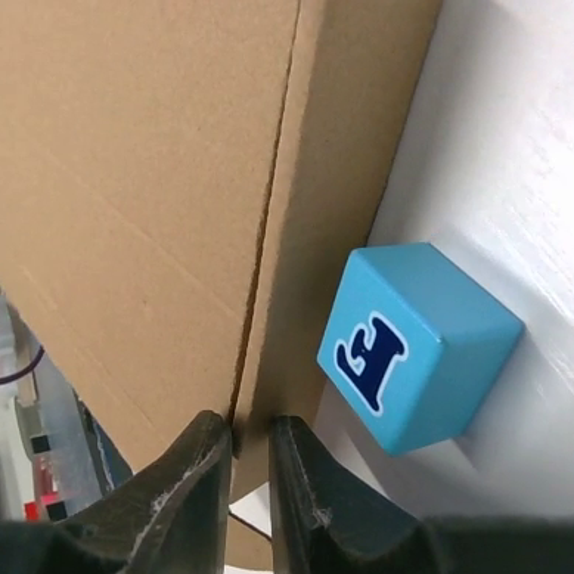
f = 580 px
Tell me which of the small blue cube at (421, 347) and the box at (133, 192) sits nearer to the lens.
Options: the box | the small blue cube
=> the small blue cube
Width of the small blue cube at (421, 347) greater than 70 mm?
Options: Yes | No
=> No
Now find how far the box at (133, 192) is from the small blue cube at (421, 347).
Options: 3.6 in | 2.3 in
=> 3.6 in
